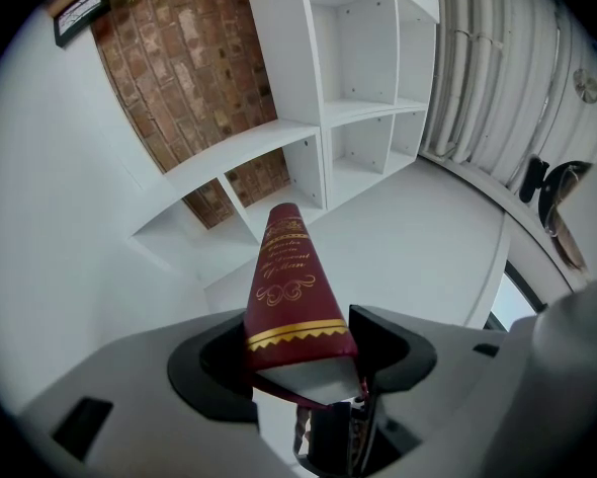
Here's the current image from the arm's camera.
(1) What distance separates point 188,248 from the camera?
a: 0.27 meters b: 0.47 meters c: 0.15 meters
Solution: b
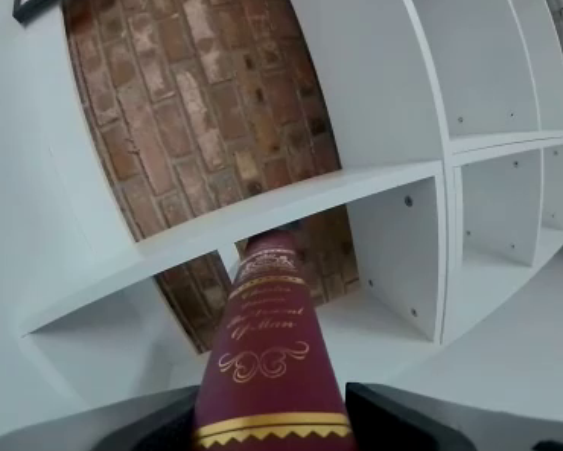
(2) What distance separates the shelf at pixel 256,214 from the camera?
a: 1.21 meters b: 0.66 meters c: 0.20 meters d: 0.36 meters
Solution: c
